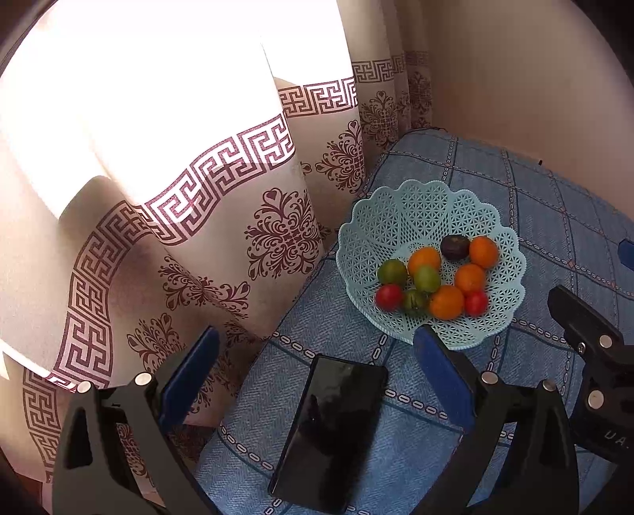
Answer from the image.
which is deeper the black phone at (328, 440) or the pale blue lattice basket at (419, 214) The pale blue lattice basket.
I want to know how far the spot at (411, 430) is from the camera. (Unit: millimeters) 176 mm.
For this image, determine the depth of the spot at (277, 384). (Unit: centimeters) 23.1 cm.
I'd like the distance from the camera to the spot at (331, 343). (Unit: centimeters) 25.1 cm.
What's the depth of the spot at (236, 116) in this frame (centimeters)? 17.8 cm.
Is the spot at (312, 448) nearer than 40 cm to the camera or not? Yes.
